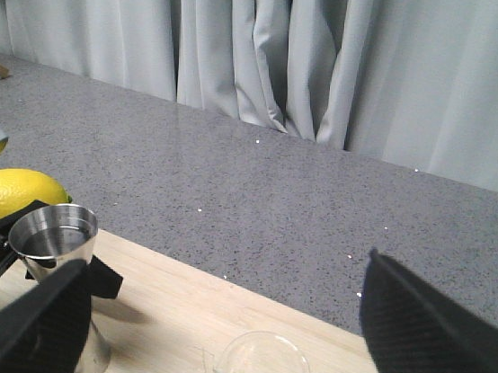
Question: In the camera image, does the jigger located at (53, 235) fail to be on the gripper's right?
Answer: yes

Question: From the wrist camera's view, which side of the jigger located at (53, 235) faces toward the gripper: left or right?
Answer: right

